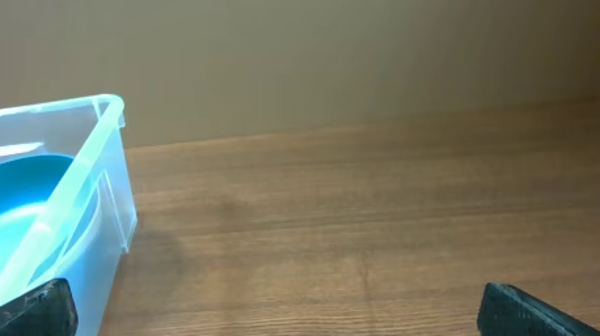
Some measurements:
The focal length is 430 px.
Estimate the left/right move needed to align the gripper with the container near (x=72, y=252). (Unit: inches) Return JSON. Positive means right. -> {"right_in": -6.0}
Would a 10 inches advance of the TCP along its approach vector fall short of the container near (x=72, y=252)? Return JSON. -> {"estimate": false}
